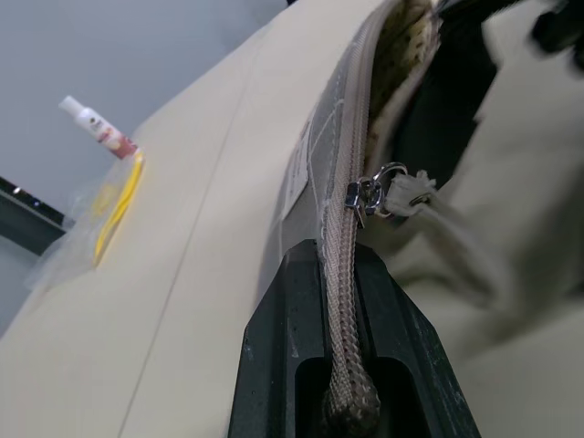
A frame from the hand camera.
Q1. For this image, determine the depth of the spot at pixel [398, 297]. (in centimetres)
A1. about 7.0cm

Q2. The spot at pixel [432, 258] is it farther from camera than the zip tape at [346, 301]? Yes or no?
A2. yes

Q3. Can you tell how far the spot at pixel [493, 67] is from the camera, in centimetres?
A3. about 11.7cm

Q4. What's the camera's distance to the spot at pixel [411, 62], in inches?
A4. about 4.3in

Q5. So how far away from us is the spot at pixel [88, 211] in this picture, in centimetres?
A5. about 59.9cm

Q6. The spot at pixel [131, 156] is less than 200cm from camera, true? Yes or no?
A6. yes

